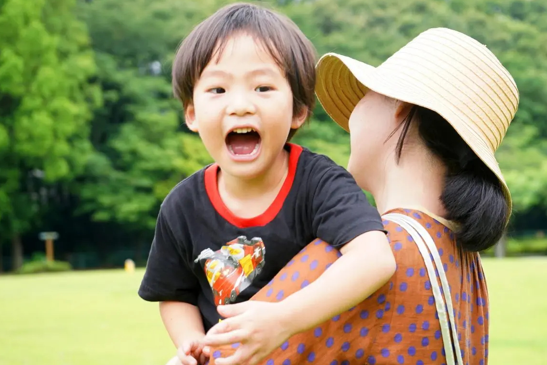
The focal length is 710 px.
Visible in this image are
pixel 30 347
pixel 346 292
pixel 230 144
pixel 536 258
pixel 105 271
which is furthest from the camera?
pixel 536 258

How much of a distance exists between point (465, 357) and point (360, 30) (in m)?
33.1

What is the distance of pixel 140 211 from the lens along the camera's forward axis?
86.5 ft

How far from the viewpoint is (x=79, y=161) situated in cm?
2470

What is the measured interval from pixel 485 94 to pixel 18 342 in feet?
24.7

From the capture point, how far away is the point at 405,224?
1.59 m

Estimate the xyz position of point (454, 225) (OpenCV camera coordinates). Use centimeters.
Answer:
(44, 10, 173)

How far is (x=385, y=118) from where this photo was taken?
1876 millimetres

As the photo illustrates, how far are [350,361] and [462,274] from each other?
400 mm

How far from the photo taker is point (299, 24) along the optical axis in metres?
30.6

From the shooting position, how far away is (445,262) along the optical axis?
1615 millimetres

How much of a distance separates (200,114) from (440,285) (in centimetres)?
67

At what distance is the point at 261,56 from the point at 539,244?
2921cm

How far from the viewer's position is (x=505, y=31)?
112 feet

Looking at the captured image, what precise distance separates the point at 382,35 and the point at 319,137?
7628mm

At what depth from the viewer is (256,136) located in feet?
5.54

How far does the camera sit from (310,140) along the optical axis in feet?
87.6

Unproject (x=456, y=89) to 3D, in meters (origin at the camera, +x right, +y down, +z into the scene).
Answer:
(0.47, -0.24, 1.82)

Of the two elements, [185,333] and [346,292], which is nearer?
[346,292]

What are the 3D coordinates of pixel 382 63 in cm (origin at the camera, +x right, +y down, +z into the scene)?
(31, -33, 200)

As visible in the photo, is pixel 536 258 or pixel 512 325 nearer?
pixel 512 325

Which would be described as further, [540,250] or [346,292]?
[540,250]

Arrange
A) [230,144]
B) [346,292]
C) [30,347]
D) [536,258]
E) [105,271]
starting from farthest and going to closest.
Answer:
[536,258] > [105,271] > [30,347] > [230,144] > [346,292]
